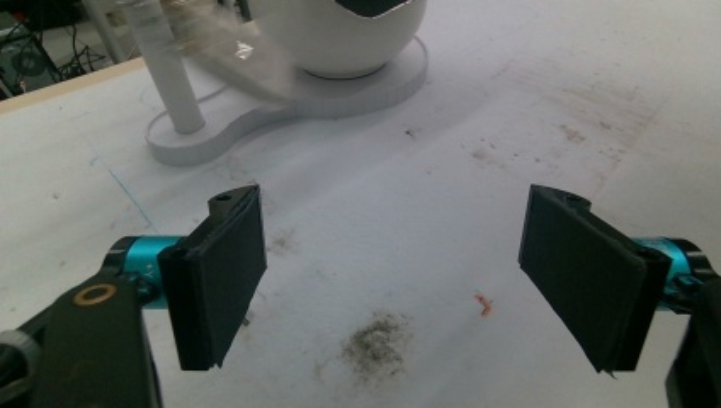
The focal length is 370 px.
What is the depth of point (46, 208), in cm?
22.1
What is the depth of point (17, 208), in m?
0.221
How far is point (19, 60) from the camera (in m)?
1.205
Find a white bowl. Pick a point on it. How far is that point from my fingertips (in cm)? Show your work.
Where the fingertips would meet: pixel (392, 228), depth: about 11.4 cm
White bowl: pixel (340, 45), depth: about 25.3 cm
Ahead = object depth - fingertip depth = 25.3 - 11.4 = 13.9 cm
Right of the fingertips: about -2.3 cm
Down from the fingertips: about -11.7 cm
Distance = sqrt(ahead^2 + right^2 + down^2) = sqrt(13.9^2 + (-2.3)^2 + (-11.7)^2) = 18.3 cm
